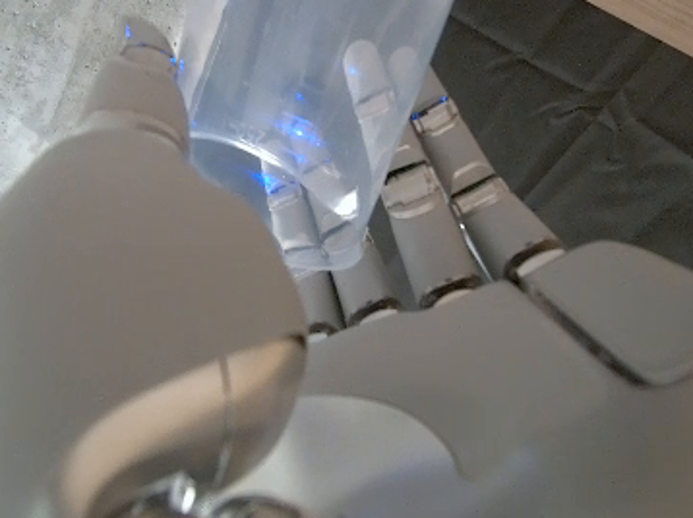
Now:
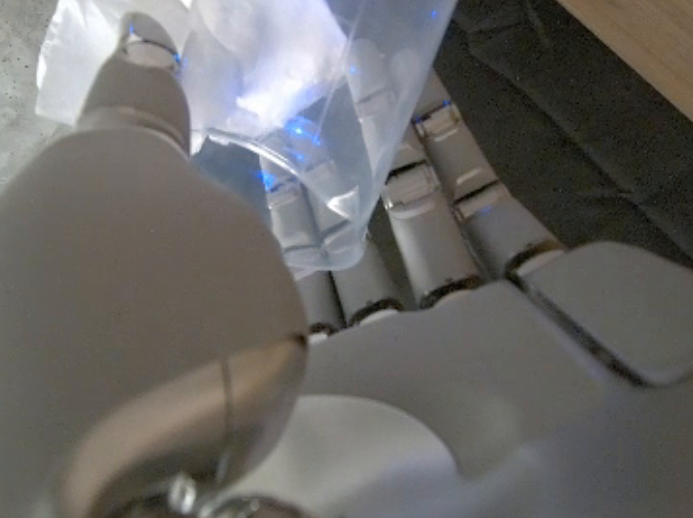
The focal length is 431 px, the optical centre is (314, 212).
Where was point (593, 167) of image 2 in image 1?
[492, 42]
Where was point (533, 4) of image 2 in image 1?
out of view
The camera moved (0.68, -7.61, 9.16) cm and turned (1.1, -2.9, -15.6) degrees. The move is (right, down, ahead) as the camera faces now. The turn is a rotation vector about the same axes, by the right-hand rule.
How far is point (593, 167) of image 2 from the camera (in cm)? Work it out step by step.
Match in image 1: (492, 42)
Lens distortion: small, but non-square pixels can throw off triangulation
Estimated depth ≈ 46.0 cm
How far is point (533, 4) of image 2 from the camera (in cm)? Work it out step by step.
Match in image 1: out of view, so can't triangulate
Estimated depth ≈ 55.7 cm
